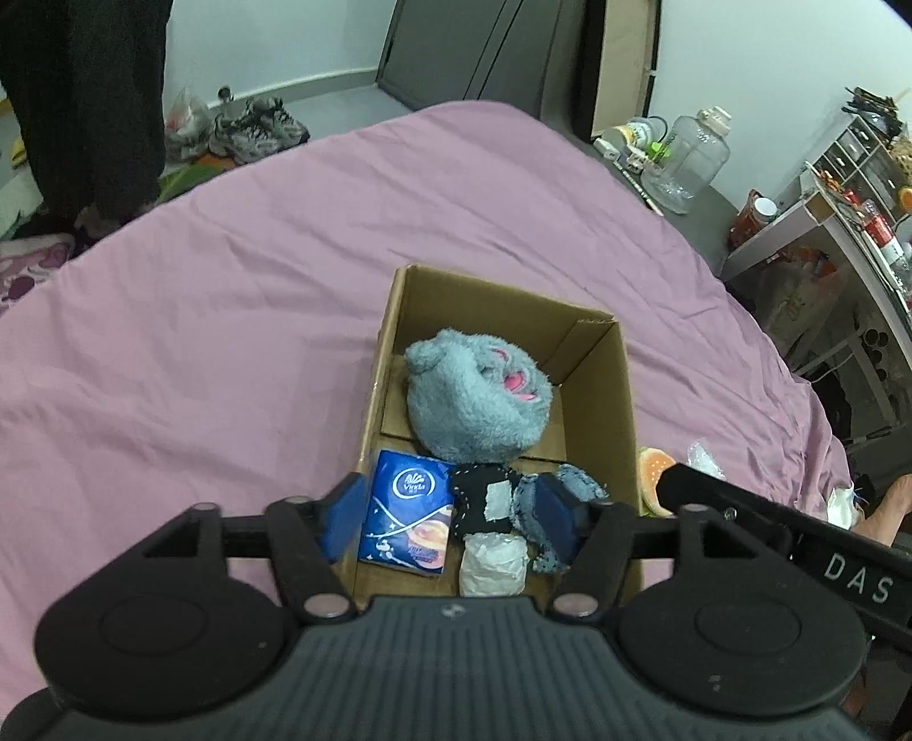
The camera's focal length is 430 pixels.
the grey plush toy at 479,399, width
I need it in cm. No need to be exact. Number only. 9
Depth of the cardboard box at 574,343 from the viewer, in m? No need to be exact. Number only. 0.30
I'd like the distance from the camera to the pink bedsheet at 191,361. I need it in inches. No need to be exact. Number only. 11
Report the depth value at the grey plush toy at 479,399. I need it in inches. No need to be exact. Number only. 10
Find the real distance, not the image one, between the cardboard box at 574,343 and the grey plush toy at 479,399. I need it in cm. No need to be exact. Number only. 10
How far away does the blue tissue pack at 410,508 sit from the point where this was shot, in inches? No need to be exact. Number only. 10
